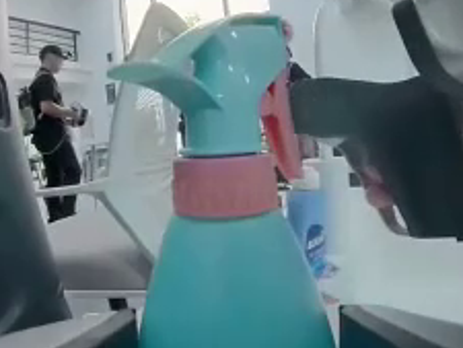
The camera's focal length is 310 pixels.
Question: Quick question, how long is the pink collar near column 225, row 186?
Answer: 3.3 cm or so.

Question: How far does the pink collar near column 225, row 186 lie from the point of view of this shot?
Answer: 9.7 cm from the camera.

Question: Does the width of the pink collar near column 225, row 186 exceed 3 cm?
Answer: No.

